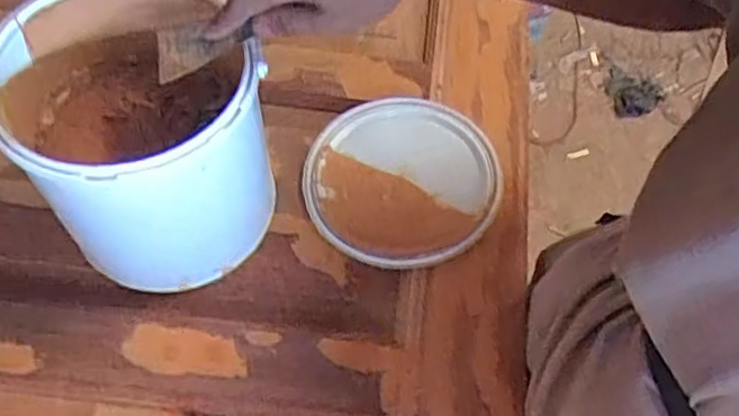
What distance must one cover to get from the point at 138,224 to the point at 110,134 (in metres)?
0.10

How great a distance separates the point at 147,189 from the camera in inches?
18.79

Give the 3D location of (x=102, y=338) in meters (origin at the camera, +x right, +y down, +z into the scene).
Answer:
(-0.212, 0.104, 0.588)

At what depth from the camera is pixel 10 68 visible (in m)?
0.54

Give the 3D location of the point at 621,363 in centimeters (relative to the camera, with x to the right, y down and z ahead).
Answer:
(15.2, 9.4, 43.0)

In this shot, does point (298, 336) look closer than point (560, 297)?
No

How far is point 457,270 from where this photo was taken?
2.003 feet

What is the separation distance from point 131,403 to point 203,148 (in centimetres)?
22.9

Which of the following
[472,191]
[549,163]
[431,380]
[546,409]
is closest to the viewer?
[546,409]

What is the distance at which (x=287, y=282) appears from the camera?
616mm

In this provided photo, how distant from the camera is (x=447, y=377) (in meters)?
0.58

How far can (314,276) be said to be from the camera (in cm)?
62.0

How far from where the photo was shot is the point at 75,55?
57.8 cm

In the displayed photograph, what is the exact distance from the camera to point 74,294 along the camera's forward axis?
611 millimetres

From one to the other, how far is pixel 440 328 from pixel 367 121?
21.6 cm

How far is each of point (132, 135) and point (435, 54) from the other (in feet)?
1.07

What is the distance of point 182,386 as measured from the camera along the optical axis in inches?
22.56

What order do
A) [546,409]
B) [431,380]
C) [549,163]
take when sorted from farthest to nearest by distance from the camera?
1. [549,163]
2. [431,380]
3. [546,409]

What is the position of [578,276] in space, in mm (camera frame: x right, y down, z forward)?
(152, 49, 518)

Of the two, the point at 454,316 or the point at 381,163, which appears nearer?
the point at 454,316

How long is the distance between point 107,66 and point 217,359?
25.7 cm

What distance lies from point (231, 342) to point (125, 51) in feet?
0.83
